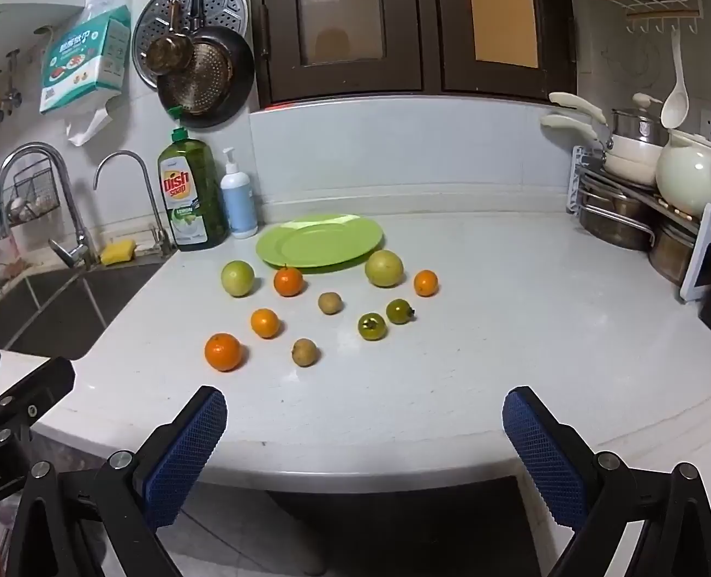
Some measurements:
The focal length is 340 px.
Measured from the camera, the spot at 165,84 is 51.8 centimeters away.
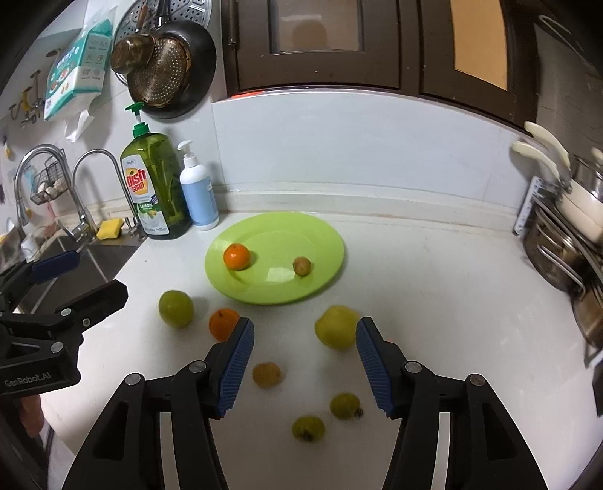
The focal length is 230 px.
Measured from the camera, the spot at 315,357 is 24.3 centimeters away.
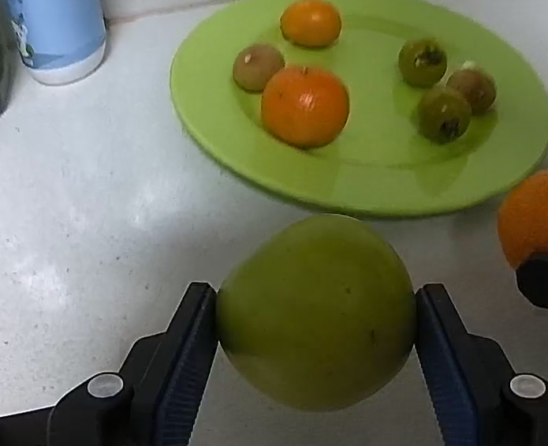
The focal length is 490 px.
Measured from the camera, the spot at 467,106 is 22.7 centimeters away.
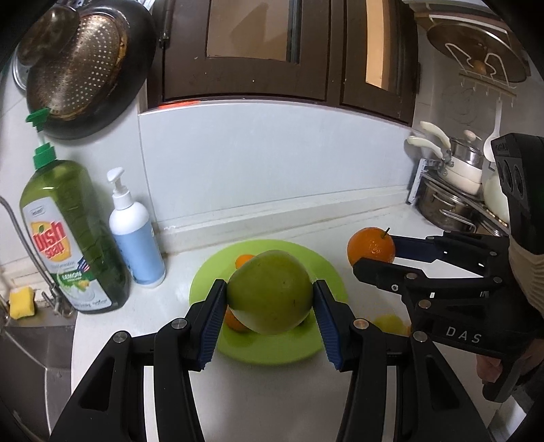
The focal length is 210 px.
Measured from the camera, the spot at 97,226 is 20.1 centimeters away.
